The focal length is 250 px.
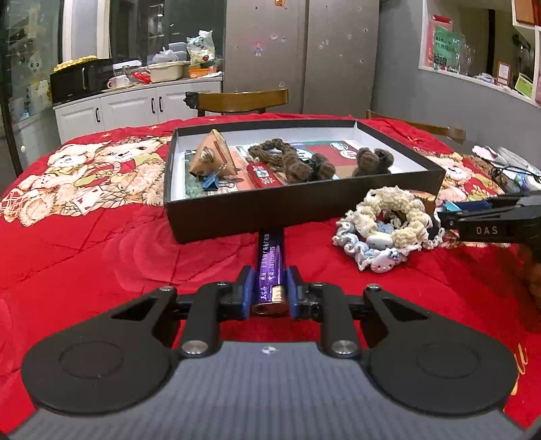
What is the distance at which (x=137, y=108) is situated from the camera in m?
1.469

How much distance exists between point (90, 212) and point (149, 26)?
216.8 cm

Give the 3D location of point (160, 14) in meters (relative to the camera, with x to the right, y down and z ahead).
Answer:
(-0.918, -1.646, 1.461)

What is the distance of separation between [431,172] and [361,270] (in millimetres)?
165

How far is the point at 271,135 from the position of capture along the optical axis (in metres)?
0.388

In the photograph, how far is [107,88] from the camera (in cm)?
143.9

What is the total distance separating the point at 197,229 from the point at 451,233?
25.1cm

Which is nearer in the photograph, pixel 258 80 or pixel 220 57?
pixel 258 80

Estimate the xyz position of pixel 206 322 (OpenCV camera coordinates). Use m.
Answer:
(-0.020, 0.034, 0.071)

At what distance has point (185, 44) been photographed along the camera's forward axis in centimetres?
153.7

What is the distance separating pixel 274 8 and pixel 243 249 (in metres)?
1.382

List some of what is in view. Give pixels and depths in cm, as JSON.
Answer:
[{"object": "black box", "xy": [304, 206], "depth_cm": 21.7}, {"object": "red-covered desk", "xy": [101, 244], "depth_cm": 19.0}, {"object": "purple lighter", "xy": [269, 261], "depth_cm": 16.4}]

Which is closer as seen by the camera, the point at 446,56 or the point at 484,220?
the point at 484,220

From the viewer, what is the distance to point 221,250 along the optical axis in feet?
0.644

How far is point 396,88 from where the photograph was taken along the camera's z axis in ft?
4.046

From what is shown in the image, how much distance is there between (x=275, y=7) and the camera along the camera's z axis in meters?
1.018

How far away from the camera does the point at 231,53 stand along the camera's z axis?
1133mm

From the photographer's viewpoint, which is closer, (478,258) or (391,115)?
(478,258)
